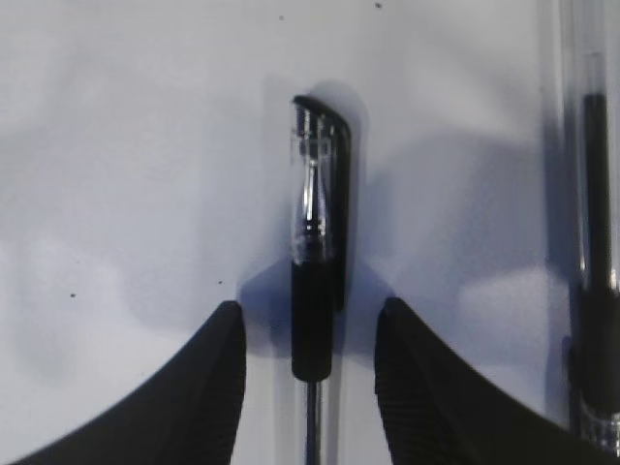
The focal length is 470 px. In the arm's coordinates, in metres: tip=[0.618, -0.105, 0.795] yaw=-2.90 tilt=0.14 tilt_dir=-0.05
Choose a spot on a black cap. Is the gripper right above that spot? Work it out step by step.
Black cap: pixel (314, 242)
Spot straight below the gripper: (307, 313)
Error right in the image ~ 0.003 m
Error up in the image ~ 0.023 m
Image right, in the arm's axes = (cos(yaw), sin(yaw)) = (cos(-2.90), sin(-2.90)) = (-0.971, -0.239)
Image up, in the arm's axes = (-sin(yaw), cos(yaw)) = (0.239, -0.971)
Move = error right * image right + error up * image up = 0.003 * (-0.971, -0.239) + 0.023 * (0.239, -0.971) = (0.003, -0.023) m
Target = tip + move = (0.618, -0.105) + (0.003, -0.023) = (0.621, -0.128) m
Length of the move = sqrt(0.003**2 + (-0.023)**2) = 0.023 m
Lined up (within 0.02 m)? 0.023 >= 0.02, so no
